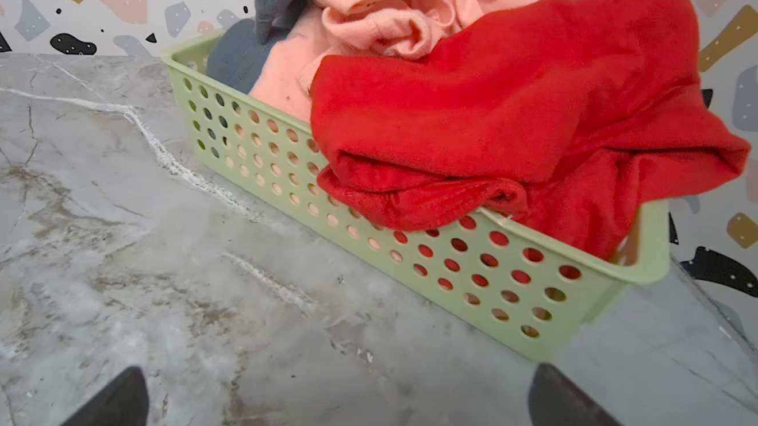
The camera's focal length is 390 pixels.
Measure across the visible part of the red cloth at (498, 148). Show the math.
True size ≈ 18.8 cm
Edges: (330, 194), (700, 94)
Size in the image = √((700 − 330)² + (194 − 94)²) = 383 px
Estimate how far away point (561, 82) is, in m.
0.175
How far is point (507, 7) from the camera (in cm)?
22.3
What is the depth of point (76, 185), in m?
0.278
